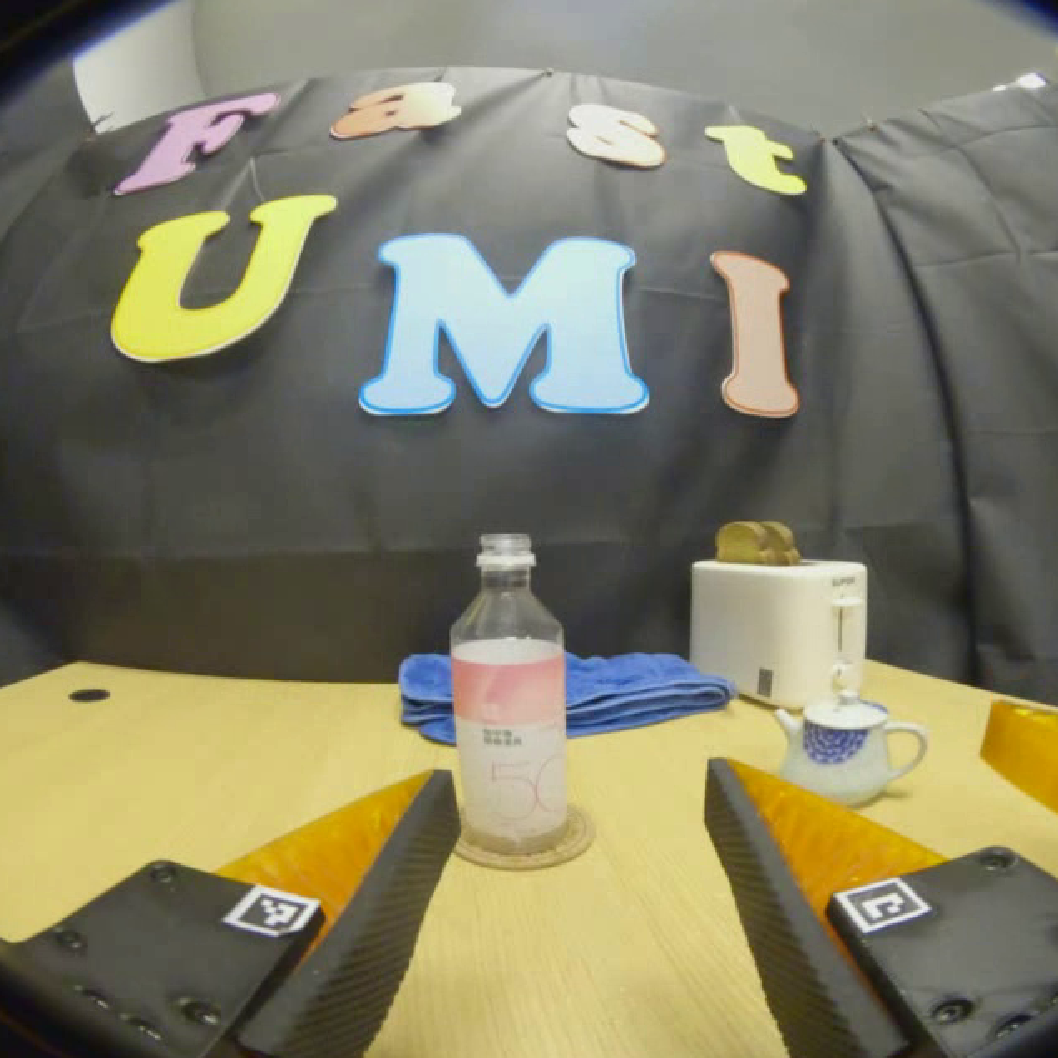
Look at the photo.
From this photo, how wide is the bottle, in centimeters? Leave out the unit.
5.4
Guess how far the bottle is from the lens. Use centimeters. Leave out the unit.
24.0
